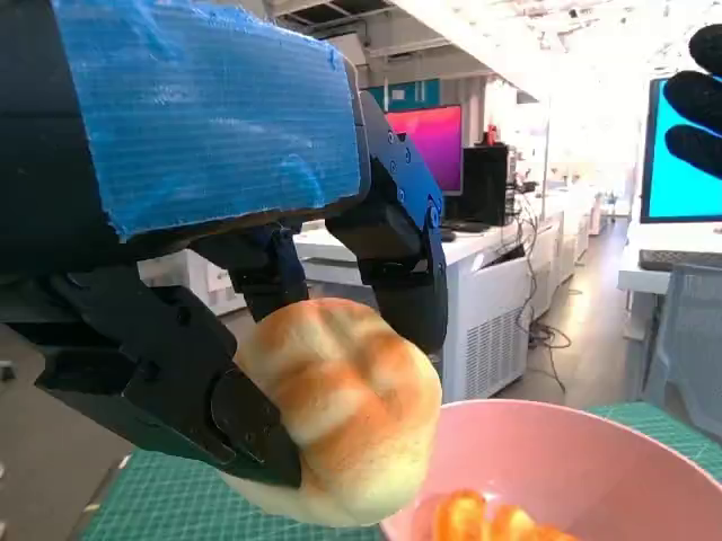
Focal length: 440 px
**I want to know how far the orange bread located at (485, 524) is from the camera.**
0.27 metres.

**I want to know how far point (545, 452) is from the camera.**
0.33 metres.

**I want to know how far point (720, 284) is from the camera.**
0.86 metres.

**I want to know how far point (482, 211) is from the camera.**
1.87 metres.

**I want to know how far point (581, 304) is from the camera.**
3.21 metres.

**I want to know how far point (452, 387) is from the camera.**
1.55 metres.

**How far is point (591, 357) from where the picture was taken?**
2.25 metres.

